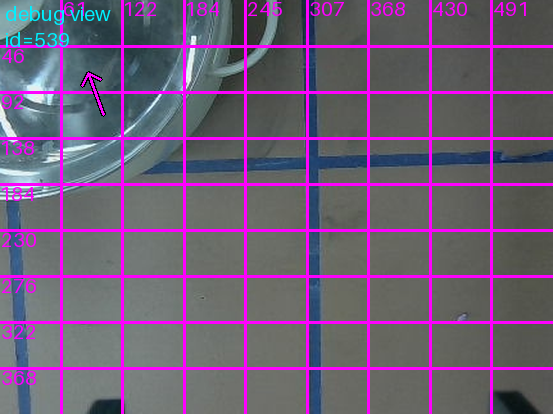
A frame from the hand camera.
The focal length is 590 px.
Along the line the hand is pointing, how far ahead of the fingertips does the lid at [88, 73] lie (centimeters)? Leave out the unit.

22.8

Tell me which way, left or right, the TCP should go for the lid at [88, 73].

left

